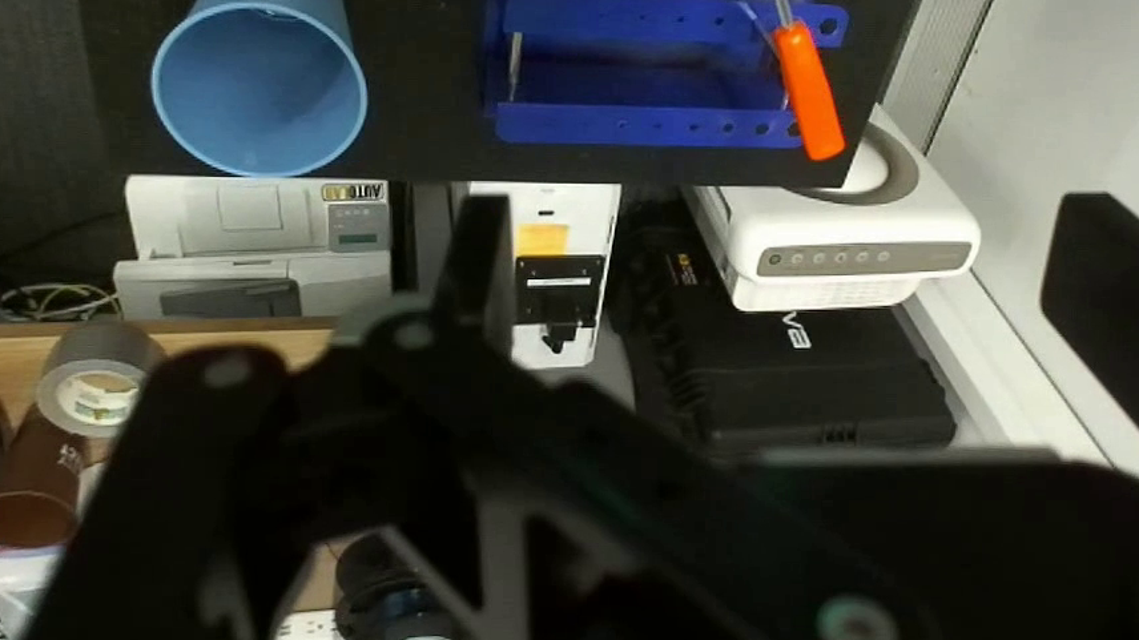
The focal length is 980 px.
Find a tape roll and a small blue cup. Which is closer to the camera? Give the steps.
Tape roll: at (103, 359), depth ≈ 90.3 cm
Small blue cup: at (256, 67), depth ≈ 49.0 cm
Comparison: 49.0 < 90.3
Closer: small blue cup
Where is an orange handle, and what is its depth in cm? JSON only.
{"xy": [795, 43], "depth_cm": 41.8}
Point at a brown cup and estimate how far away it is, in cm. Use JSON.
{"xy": [25, 515], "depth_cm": 91.8}
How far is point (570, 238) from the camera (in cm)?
141.7
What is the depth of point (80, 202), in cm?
159.0
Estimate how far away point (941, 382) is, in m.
1.58
